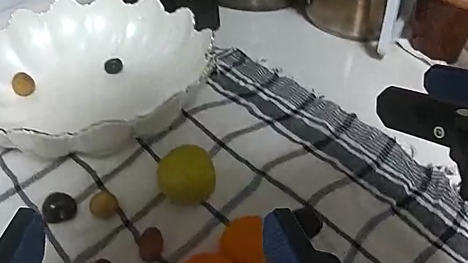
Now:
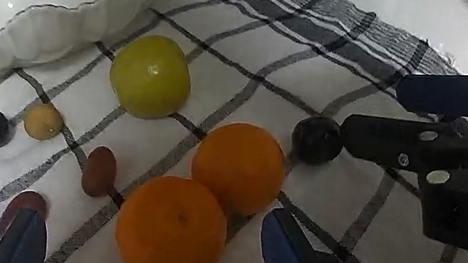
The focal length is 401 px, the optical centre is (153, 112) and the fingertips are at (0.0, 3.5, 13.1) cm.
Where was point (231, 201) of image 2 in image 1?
out of view
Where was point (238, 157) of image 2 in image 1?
[252, 239]
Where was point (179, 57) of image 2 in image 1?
[205, 155]
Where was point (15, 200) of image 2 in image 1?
out of view
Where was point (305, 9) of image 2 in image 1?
[299, 110]
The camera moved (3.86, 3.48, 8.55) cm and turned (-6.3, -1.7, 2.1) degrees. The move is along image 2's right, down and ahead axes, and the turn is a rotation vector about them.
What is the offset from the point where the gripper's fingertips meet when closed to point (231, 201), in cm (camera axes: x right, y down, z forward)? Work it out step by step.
Same point in image 1: out of view, so can't triangulate
Estimated depth ≈ 17.3 cm
Right of the camera ≈ 3.5 cm
Down from the camera ≈ 4.0 cm
From the fingertips = (right, down, depth) - fingertips = (3.5, 4.0, 17.3) - (0.0, 3.5, 13.1) = (3.5, 0.5, 4.2) cm
Between the fingers? no
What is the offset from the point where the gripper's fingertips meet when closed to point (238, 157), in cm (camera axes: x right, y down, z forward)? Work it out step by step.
Same point in image 1: (252, 239)
Lens distortion: too large to triangulate
Estimated depth ≈ 17.5 cm
Right of the camera = (x - centre x) × depth / focal length = (238 - 153) × 17.5 / 401 = 3.7 cm
Down from the camera = (y - centre y) × depth / focal length = (157 - 112) × 17.5 / 401 = 2.0 cm
From the fingertips = (right, down, depth) - fingertips = (3.7, 2.0, 17.5) - (0.0, 3.5, 13.1) = (3.7, -1.5, 4.4) cm
Between the fingers? no
